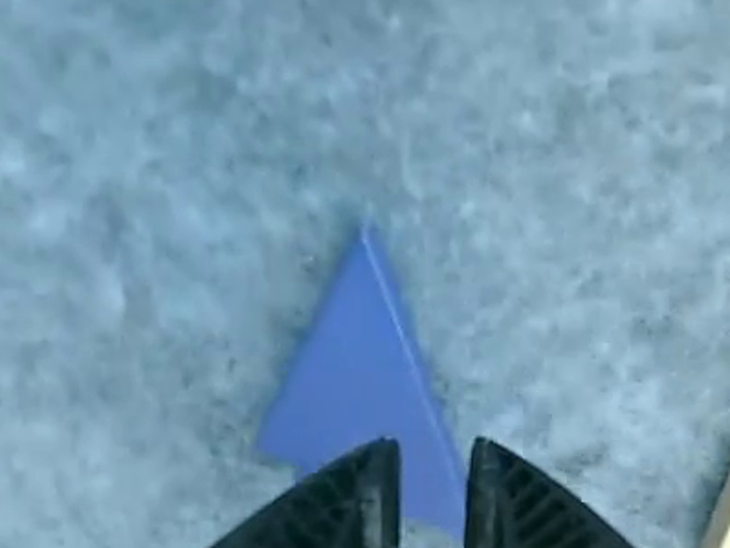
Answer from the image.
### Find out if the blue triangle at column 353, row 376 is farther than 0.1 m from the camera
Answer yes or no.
yes

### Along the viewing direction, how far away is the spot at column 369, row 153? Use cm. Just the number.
14.4

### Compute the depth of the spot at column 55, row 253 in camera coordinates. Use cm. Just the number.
15.6

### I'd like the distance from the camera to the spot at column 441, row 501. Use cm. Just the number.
15.8

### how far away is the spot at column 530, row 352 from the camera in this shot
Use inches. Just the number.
6.0

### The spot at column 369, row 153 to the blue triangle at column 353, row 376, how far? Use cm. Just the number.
4.0

